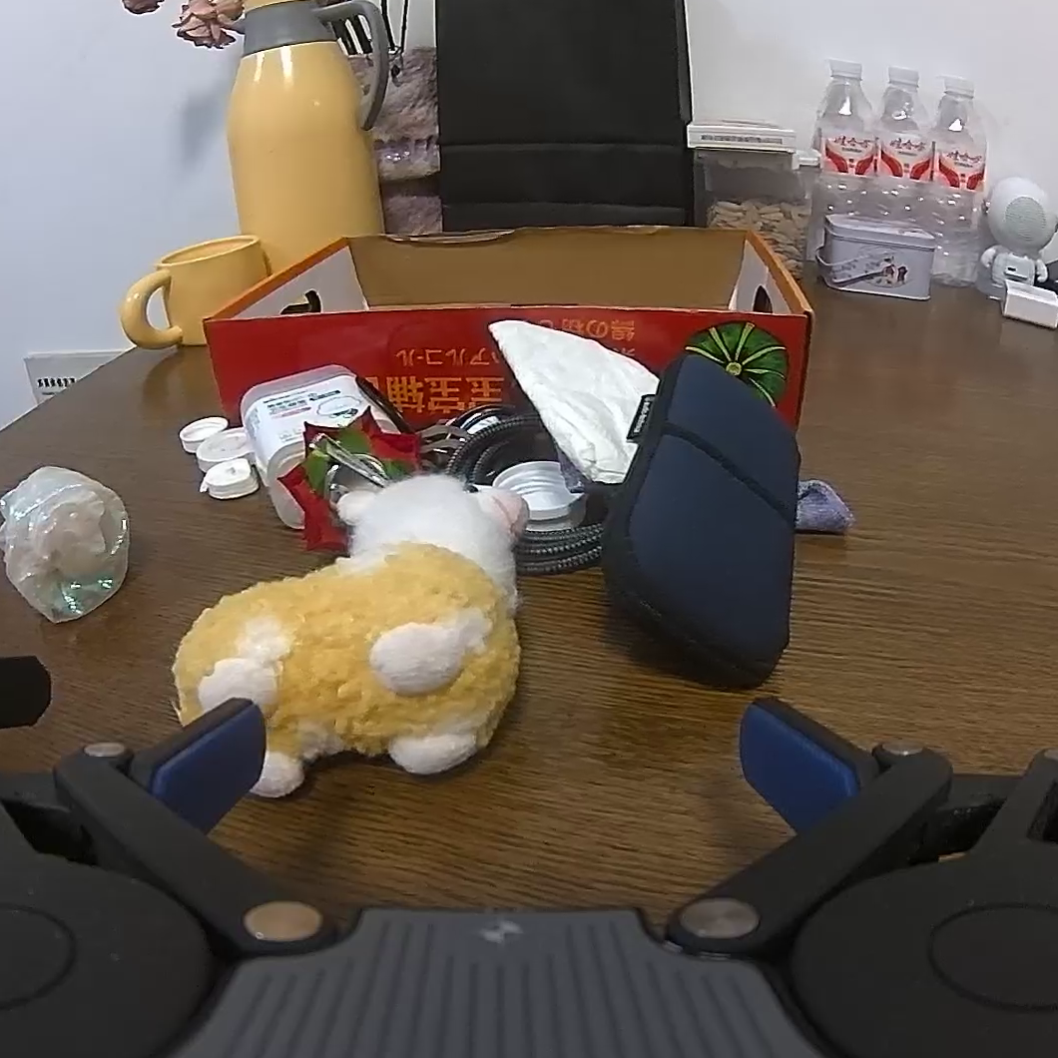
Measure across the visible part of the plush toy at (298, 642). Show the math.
Physical span ≈ 9.6 cm
Edge pixels: (175, 661), (514, 611)
Span in pixels = sqrt((514 - 175)^2 + (661 - 611)^2) = 343 px
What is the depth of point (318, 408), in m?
0.34
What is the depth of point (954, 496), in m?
0.32
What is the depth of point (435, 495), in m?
0.25
